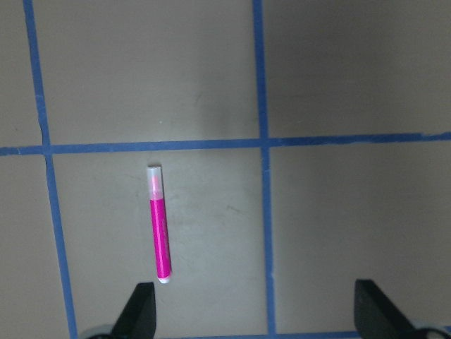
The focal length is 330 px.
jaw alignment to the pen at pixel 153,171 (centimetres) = left by 9 and up by 4
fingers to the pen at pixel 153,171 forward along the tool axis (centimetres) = 19
